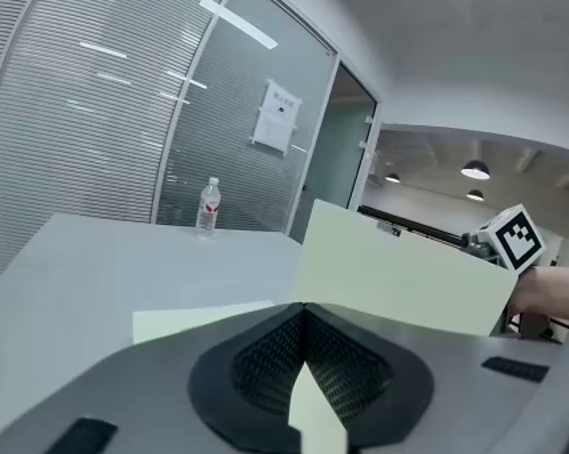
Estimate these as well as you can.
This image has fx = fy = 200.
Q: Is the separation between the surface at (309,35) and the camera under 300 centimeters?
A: yes
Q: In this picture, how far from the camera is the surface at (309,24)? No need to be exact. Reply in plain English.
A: From where the picture was taken, the surface at (309,24) is about 115 centimeters away.
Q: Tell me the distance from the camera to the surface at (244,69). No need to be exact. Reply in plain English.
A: The depth of the surface at (244,69) is 109 centimeters.
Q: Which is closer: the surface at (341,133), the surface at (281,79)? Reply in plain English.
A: Measured from the camera, the closer of the surface at (341,133) and the surface at (281,79) is the surface at (281,79).
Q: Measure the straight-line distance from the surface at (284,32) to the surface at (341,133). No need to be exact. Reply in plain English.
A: From the surface at (284,32) to the surface at (341,133) it is 119 centimeters.
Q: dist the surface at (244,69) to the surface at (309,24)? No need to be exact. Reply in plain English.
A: The distance of the surface at (244,69) from the surface at (309,24) is about 75 centimeters.
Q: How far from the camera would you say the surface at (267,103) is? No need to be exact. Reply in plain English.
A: From the look of it, the surface at (267,103) is 127 centimeters from the camera.
